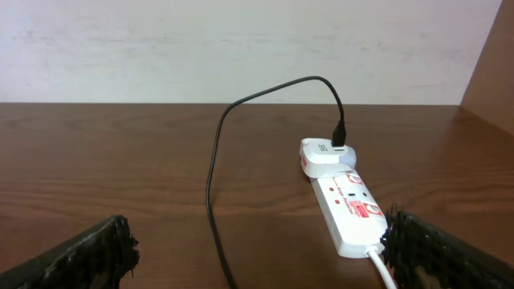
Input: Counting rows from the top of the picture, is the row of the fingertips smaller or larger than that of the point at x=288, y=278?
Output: The row number is smaller for the fingertips.
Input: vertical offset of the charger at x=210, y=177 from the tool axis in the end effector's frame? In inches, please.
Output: The TCP, moving up or down in the gripper frame to center on the charger at x=210, y=177, needs to go 5.0 in down.
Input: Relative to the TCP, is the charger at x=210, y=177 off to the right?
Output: no
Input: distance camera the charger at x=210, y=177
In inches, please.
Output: The charger at x=210, y=177 appears at a camera distance of 14.6 in.
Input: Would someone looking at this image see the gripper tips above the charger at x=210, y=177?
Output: No.
